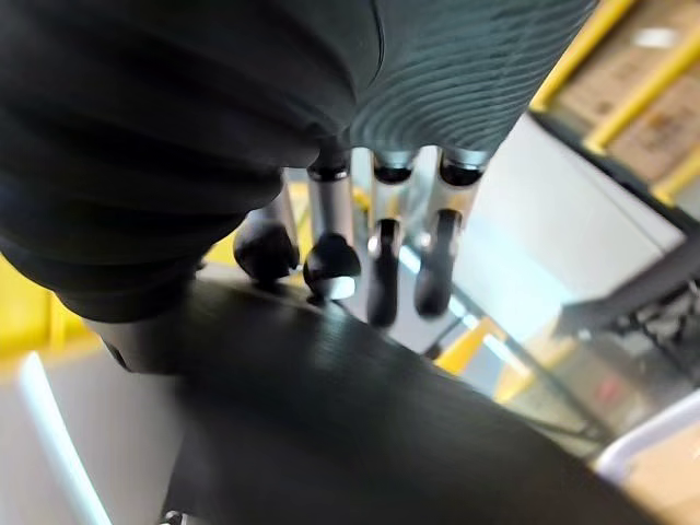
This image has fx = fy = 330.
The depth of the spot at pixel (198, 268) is 8.5 cm.
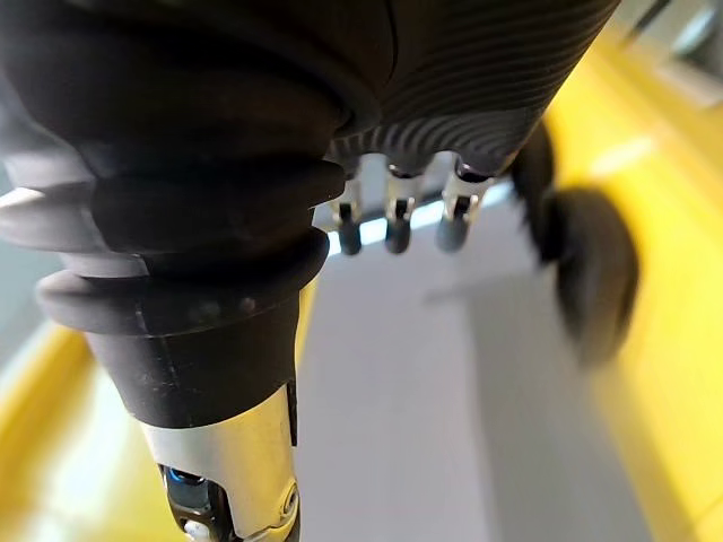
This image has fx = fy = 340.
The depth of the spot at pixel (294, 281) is 6.8 cm.
